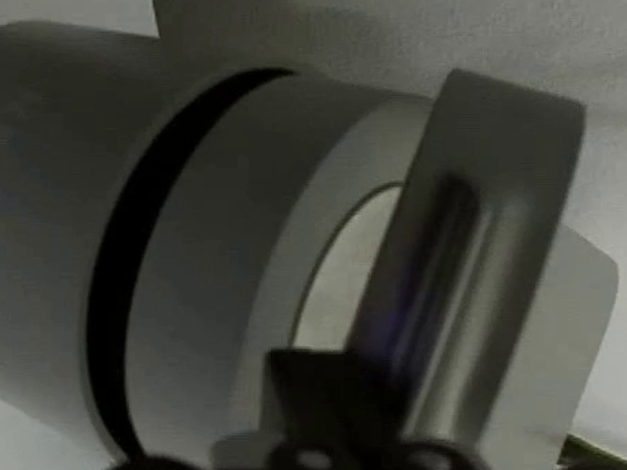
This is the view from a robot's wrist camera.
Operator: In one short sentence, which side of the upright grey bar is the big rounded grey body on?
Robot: The big rounded grey body is to the left of the upright grey bar.
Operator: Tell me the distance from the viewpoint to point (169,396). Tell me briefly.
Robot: Roughly 8.6 in.
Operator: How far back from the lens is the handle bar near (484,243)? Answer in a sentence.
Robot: It's about 6.6 in away.
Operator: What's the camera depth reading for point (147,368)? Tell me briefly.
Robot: Somewhere near 8.7 in.
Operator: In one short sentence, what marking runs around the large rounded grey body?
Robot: A curved black band runs around it.
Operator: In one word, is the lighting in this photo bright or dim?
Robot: Dim
